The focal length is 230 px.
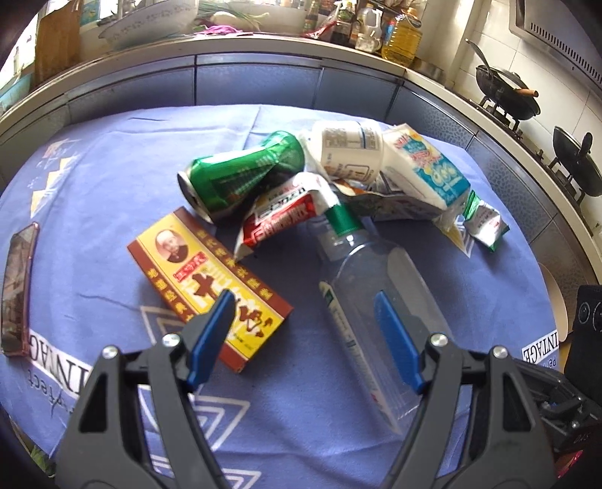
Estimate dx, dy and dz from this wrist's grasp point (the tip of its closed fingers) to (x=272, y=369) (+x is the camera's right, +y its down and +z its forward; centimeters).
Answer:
(-2.3, 5.7, 1.3)

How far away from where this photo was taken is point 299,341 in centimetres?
16.0

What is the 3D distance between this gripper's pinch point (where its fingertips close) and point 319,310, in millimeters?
54

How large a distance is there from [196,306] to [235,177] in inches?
3.74

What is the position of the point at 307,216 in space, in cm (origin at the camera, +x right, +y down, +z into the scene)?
(0.2, -1.5, 15.4)

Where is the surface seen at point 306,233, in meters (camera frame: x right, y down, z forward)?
(0.001, -0.005, 0.221)

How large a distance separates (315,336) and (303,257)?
2.81 inches

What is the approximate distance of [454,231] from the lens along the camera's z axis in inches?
10.38

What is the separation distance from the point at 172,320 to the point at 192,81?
0.60 m

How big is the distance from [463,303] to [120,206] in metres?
0.39

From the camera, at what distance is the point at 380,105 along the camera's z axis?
0.81 meters

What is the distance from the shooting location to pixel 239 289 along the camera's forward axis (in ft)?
0.48

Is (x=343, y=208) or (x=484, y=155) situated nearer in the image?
(x=343, y=208)

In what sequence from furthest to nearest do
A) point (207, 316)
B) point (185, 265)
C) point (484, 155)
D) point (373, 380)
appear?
point (484, 155)
point (185, 265)
point (373, 380)
point (207, 316)

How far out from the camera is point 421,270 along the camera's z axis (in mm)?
220

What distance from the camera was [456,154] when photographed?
16.32 inches

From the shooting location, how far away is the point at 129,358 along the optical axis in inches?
2.44

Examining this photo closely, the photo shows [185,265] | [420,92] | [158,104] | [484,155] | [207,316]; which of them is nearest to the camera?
[207,316]

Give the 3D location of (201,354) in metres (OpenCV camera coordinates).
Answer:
(-0.037, 0.042, 0.071)

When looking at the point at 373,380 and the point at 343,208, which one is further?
the point at 343,208

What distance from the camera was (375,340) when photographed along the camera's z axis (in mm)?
113

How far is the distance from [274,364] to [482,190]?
0.45 m

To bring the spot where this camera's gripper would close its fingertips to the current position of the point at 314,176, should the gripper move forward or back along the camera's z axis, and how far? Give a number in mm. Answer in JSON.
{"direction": "forward", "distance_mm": 29}

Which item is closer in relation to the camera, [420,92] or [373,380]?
[373,380]

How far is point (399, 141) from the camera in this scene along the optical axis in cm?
17.5

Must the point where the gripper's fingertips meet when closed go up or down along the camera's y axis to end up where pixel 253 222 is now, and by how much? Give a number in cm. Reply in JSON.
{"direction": "up", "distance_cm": 4.6}

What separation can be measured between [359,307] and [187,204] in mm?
189
